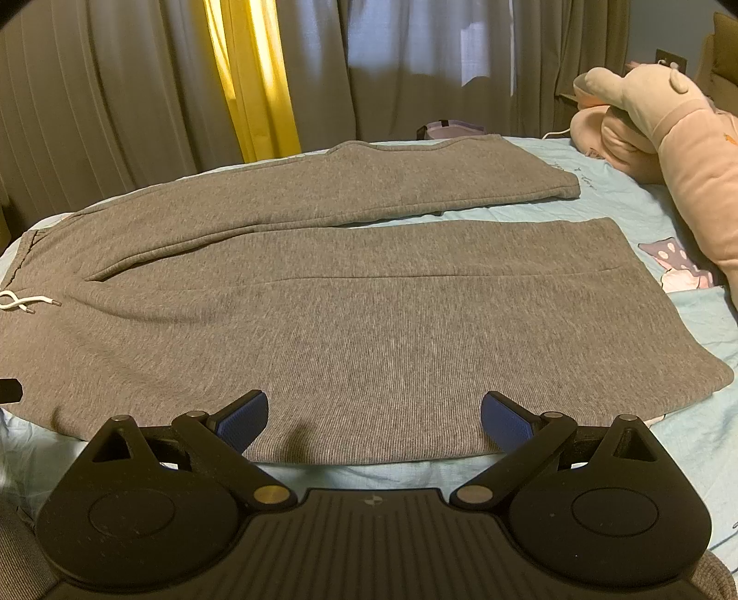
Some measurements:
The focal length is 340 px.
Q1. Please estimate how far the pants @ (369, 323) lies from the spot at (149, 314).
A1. Estimated: 19.9 cm.

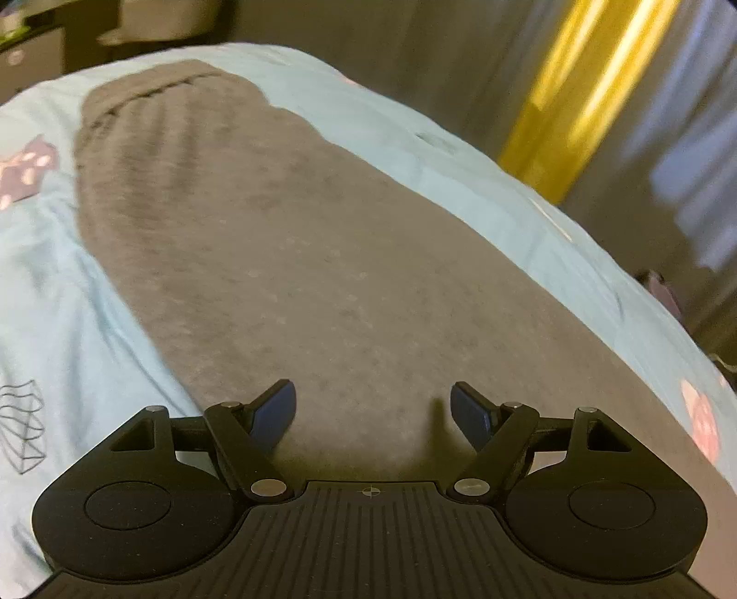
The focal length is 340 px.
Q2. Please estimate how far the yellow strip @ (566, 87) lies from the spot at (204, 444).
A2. Estimated: 121.3 cm.

